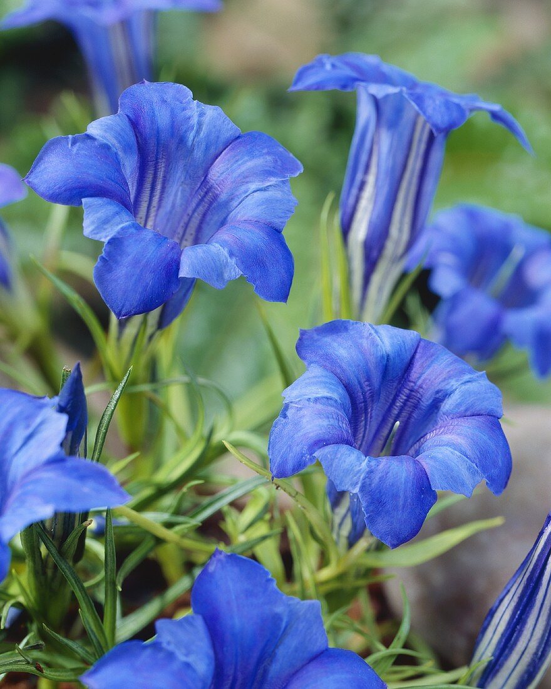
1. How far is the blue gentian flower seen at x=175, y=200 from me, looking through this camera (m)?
about 0.209 m
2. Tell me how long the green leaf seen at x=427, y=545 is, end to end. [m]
about 0.028 m
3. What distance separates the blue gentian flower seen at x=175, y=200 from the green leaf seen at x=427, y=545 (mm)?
about 84 mm
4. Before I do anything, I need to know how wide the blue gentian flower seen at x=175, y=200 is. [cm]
about 4.5 cm
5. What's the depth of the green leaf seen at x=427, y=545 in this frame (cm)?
about 22.7 cm
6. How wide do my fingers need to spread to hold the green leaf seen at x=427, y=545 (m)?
about 0.004 m
